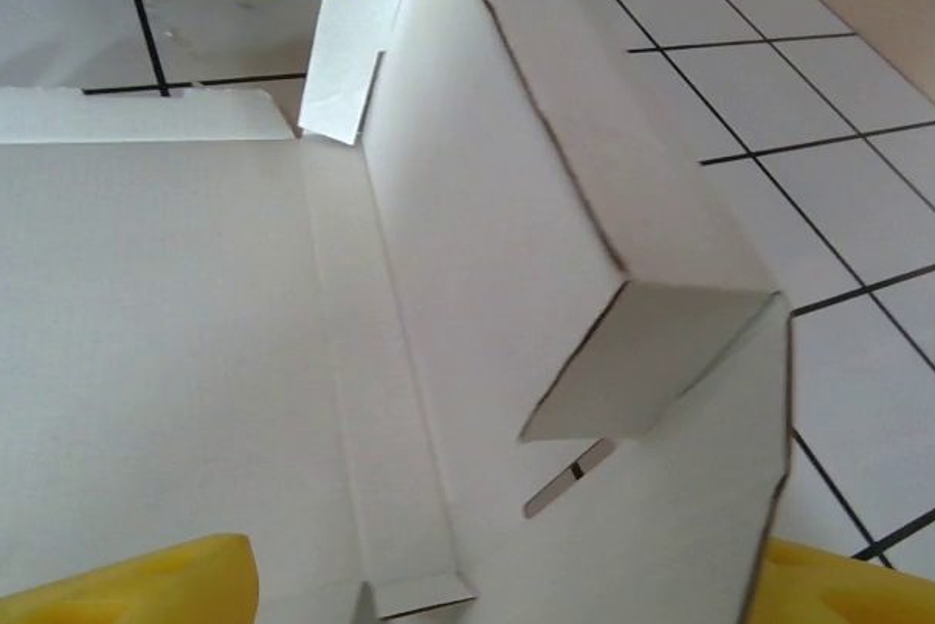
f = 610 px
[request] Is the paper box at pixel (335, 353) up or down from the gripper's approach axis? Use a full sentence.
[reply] To aim directly at the paper box at pixel (335, 353), the end effector must shift, in its own frame, down.
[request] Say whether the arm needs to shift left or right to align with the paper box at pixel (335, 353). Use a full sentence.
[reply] Aligning the TCP with the paper box at pixel (335, 353) requires a shift to the left.
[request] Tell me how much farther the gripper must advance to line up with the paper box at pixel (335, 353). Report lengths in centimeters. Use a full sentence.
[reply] In the pointing direction, the distance still to close between the jaws and the paper box at pixel (335, 353) is 12.4 cm.
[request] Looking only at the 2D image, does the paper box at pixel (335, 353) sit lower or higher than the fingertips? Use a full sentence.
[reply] The paper box at pixel (335, 353) is higher in the 2D image.
